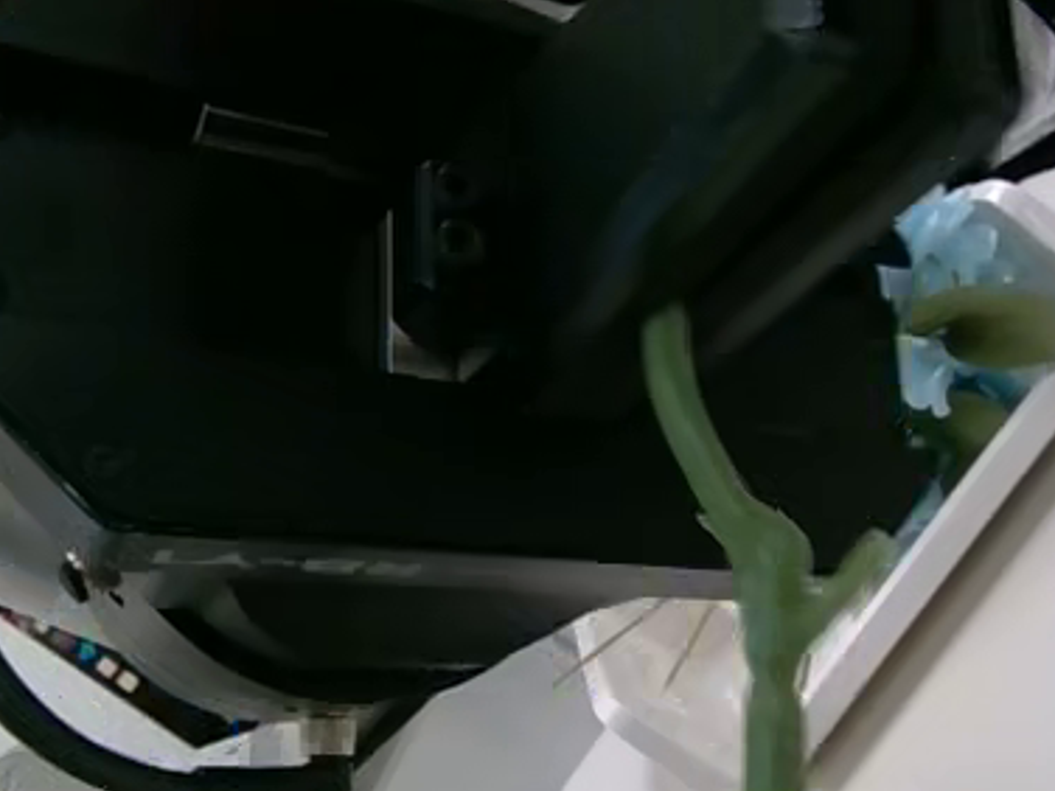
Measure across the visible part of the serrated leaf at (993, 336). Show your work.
Real span ≈ 4.6 cm
Endpoints: (993, 287), (993, 368)
Span in the image = 368 - 287 = 81 px
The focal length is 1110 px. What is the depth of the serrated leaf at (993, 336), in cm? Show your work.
Depth = focal length × real span / span in the image = 1110 × 4.6 / 81 = 63.0 cm
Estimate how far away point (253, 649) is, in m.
0.165
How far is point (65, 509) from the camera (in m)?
0.103
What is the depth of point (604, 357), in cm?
12.3
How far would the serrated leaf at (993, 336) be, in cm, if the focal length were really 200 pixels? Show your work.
Depth = focal length × real span / span in the image = 200 × 4.6 / 81 = 11.4 cm
